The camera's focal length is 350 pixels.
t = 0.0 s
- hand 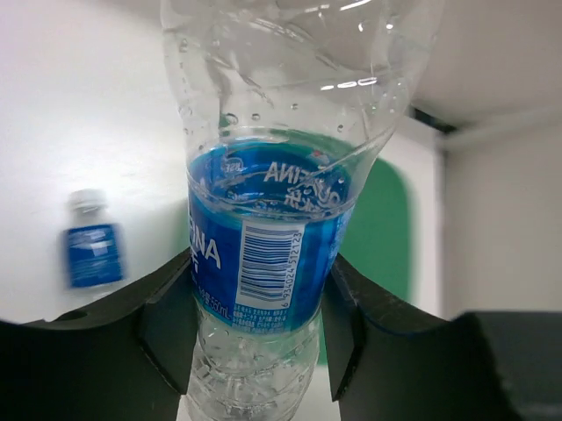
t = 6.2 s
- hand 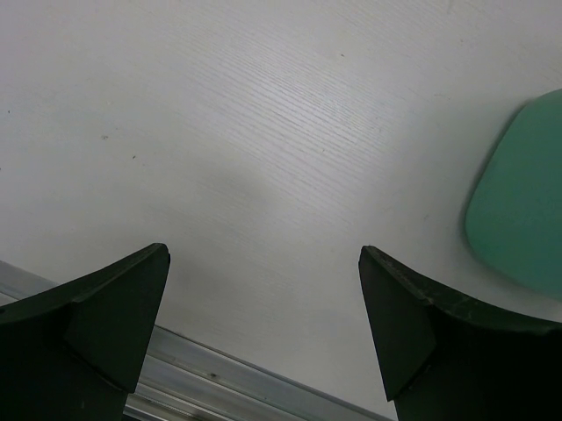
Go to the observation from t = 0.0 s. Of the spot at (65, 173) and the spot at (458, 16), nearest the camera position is the spot at (65, 173).
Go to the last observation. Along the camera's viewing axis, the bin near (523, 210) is twenty-seven centimetres out.
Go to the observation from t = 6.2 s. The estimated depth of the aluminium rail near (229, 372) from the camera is thirty-three centimetres.
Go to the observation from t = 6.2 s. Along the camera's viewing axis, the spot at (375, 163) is thirty-two centimetres out.
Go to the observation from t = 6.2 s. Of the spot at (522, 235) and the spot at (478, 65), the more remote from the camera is the spot at (478, 65).
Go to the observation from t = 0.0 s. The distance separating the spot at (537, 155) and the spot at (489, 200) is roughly thirteen centimetres.
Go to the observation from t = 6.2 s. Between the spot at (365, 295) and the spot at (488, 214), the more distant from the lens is the spot at (488, 214).
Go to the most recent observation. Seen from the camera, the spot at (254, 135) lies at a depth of thirty centimetres.
